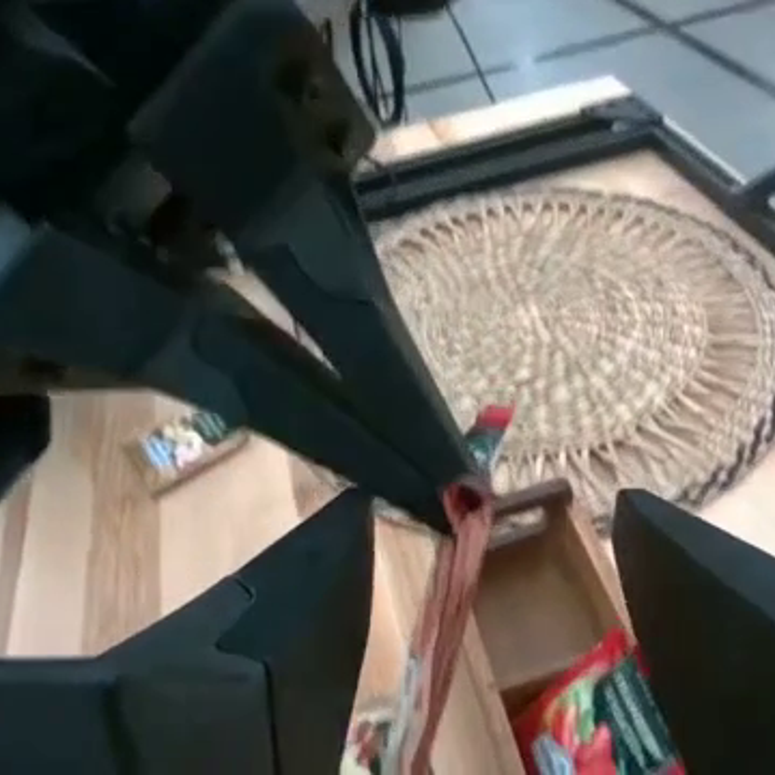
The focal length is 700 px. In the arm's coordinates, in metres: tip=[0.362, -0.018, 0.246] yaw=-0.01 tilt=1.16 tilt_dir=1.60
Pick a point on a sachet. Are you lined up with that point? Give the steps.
Sachet: pixel (448, 582)
Going straight down, the gripper lands at: (497, 532)
Gap right in the picture: about -0.009 m
Gap up in the picture: about -0.005 m
Picture right, in the arm's axes = (cos(yaw), sin(yaw)) = (cos(-0.01), sin(-0.01)) = (1.000, -0.010)
Picture up, in the arm's axes = (-sin(yaw), cos(yaw)) = (0.010, 1.000)
Move = gap right * picture right + gap up * picture up = -0.009 * (1.000, -0.010) + (-0.005) * (0.010, 1.000) = (-0.009, -0.005) m
New position = tip + move = (0.362, -0.018) + (-0.009, -0.005) = (0.353, -0.023) m
Length of the move = sqrt((-0.009)^2 + (-0.005)^2) = 0.010 m
Lined up (within 0.02 m)? 0.010 < 0.02, so yes
